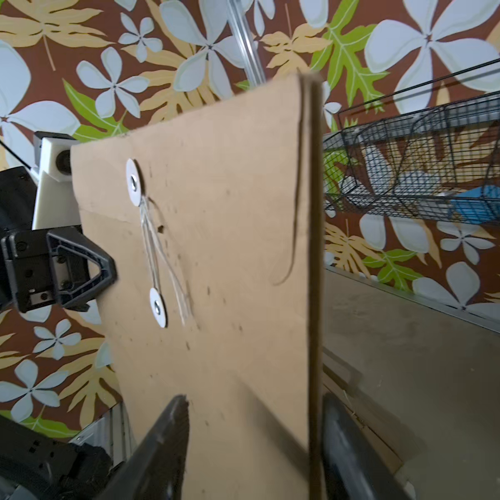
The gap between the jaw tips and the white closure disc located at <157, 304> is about 9 centimeters.
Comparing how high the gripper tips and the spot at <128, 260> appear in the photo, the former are lower.
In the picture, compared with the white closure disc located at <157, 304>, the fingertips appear lower.
